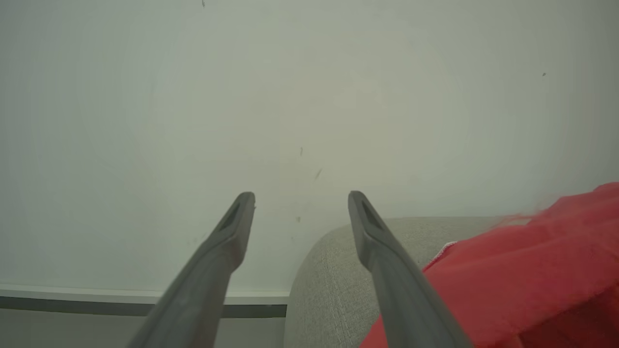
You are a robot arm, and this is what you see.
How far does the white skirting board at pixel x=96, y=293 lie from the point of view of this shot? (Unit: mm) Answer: 471 mm.
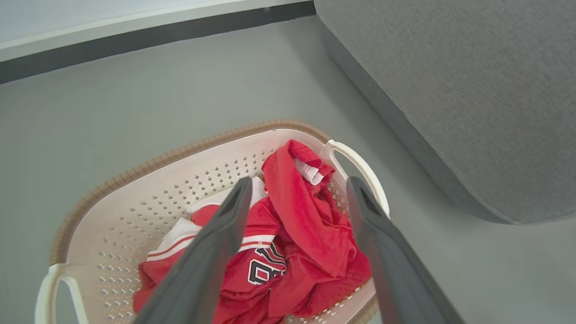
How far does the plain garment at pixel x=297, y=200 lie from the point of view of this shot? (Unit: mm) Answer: 259 mm.
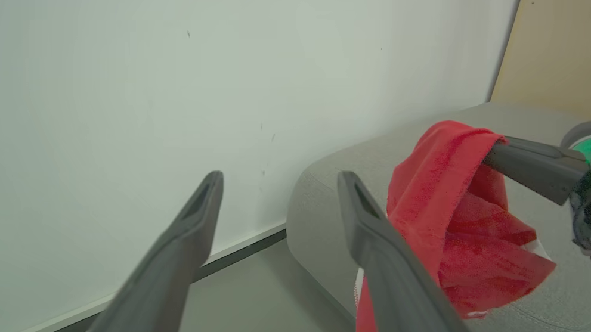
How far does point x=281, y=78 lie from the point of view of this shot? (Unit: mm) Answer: 684 mm.
